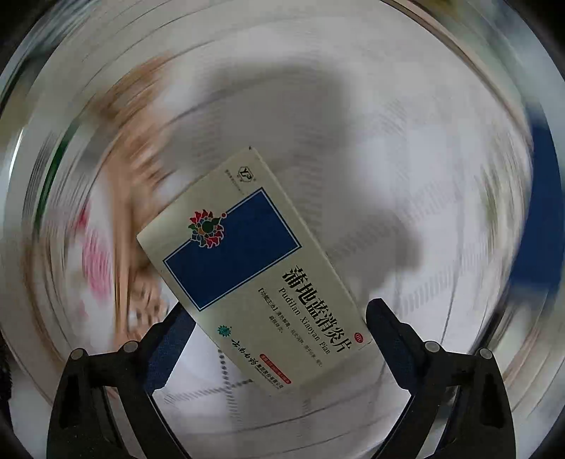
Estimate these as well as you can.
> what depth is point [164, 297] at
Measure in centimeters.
It's about 11.8 cm away.
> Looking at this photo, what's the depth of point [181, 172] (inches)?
Its depth is about 4.3 in.
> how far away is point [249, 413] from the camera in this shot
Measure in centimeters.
Roughly 13.1 cm from the viewpoint.
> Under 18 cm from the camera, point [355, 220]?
yes
